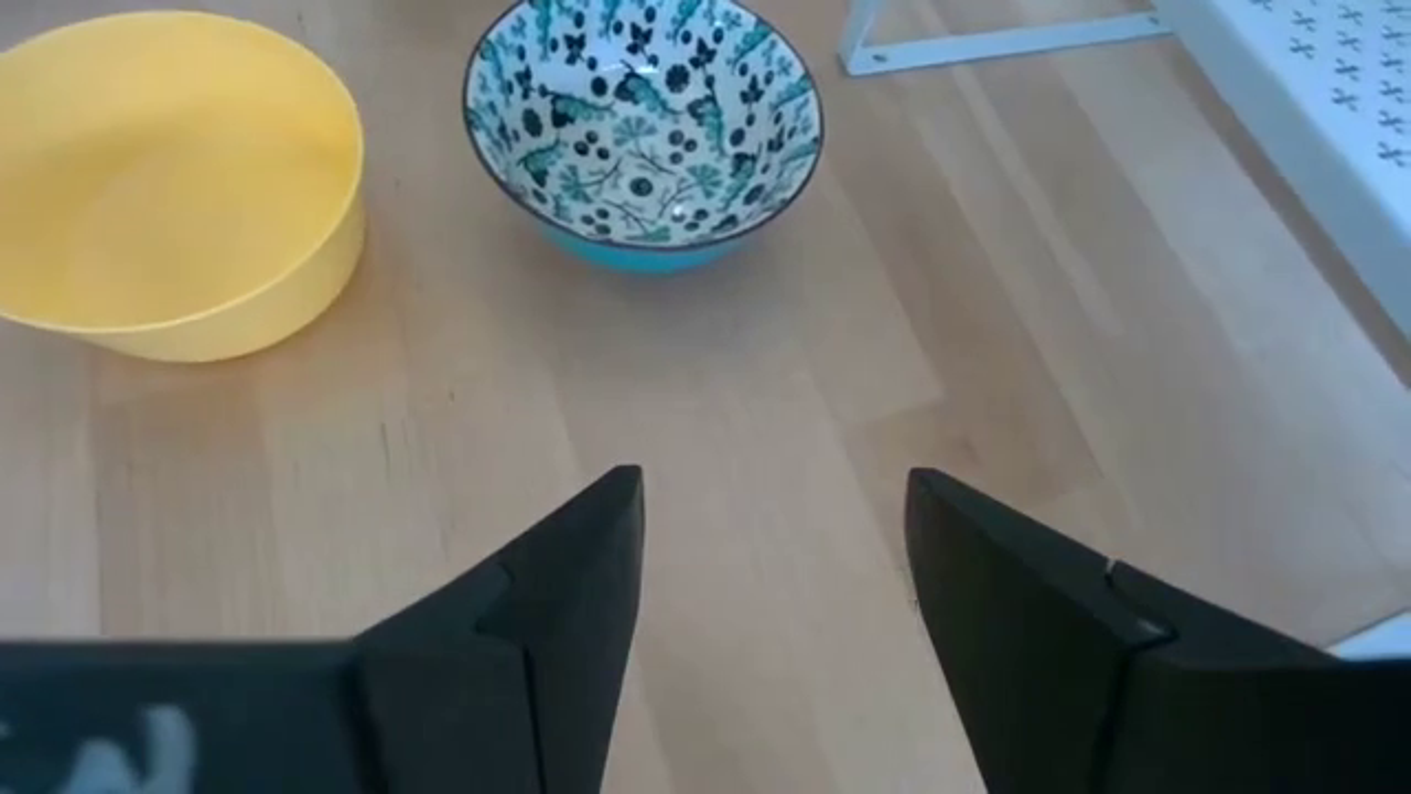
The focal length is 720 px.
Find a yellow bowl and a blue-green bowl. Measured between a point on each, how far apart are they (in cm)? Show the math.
Yellow bowl: pixel (175, 177), depth ≈ 26.9 cm
Blue-green bowl: pixel (642, 124), depth ≈ 28.9 cm
Difference across the image ≈ 17.7 cm
Depth difference = 28.9 - 26.9 = 2.0 cm
Straight-line distance = sqrt(difference across the image^2 + depth difference^2) = sqrt(17.7^2 + 2.0^2) = 17.8 cm
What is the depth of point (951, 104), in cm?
38.1
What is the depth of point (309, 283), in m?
0.232
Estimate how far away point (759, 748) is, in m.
0.226
